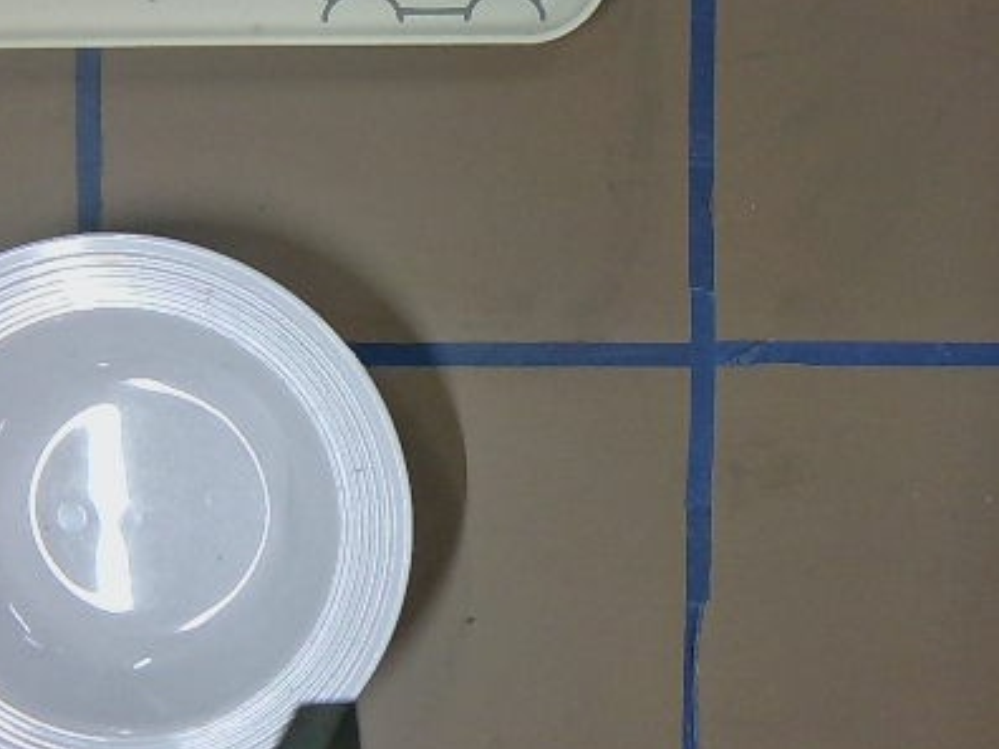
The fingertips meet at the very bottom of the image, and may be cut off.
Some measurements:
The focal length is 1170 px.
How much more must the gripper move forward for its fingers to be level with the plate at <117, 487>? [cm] About 30.3 cm along the axis.
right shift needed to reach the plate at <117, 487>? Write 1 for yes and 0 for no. 0
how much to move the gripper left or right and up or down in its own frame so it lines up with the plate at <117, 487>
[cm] Go 21.5 cm to the left and 5.2 cm down.
